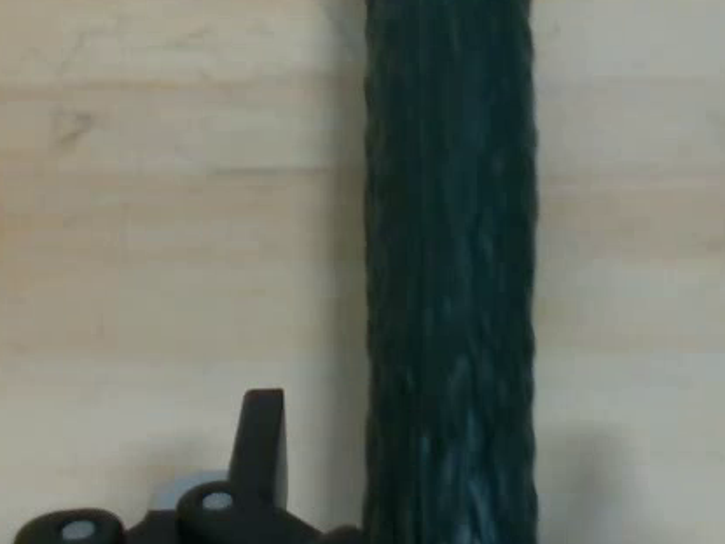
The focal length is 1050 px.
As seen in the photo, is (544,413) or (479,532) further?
(544,413)

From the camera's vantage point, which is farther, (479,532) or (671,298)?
(671,298)

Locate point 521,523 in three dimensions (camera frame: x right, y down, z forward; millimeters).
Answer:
(29, 47, 196)

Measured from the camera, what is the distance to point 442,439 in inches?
7.75

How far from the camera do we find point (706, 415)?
0.244 m

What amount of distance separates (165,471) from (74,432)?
0.023m

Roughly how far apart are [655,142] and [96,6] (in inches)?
5.86

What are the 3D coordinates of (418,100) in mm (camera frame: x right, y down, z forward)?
(12, -36, 225)

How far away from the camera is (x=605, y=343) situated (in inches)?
9.83

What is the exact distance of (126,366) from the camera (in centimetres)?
24.3

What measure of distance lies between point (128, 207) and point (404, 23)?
0.081 m

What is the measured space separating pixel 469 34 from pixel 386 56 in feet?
0.061

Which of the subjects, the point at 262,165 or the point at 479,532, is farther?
the point at 262,165

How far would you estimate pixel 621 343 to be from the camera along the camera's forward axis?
25.0 centimetres

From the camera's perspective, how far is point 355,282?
0.254 m

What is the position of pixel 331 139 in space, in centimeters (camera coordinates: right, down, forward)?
(-0.8, -3.4, 26.8)

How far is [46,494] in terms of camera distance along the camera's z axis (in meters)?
0.231

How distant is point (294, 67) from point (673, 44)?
10.0 centimetres

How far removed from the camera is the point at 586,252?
0.259 metres

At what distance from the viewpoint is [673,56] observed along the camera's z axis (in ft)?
0.921

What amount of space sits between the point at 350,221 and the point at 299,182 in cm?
1.6
